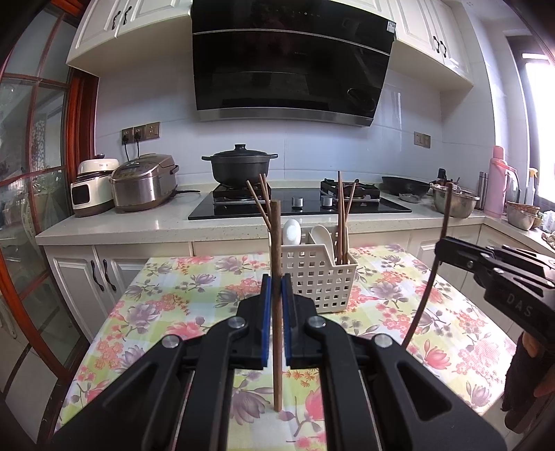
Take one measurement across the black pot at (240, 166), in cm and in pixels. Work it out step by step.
True span ≈ 26.4 cm
Edge pixels: (213, 176), (276, 153)
Span in the image = √((276 − 213)² + (176 − 153)²) = 67 px
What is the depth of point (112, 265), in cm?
57.3
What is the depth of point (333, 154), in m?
1.129
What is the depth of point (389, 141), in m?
1.135
